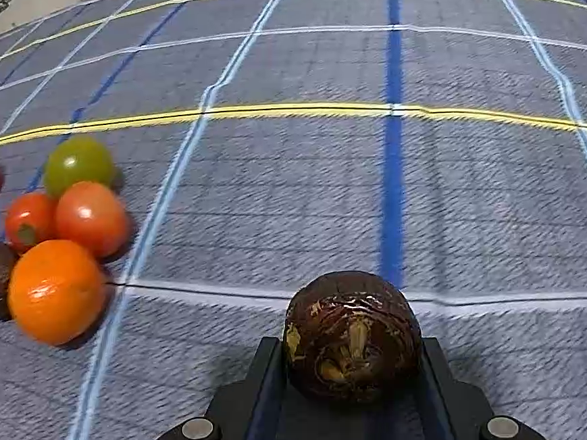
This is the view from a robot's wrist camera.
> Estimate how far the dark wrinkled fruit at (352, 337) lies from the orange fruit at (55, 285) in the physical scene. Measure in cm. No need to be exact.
11 cm
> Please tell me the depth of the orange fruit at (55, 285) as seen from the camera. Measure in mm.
119 mm
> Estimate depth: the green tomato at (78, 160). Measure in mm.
158 mm
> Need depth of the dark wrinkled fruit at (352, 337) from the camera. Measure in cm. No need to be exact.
10 cm
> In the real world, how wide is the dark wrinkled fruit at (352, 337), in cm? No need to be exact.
4 cm
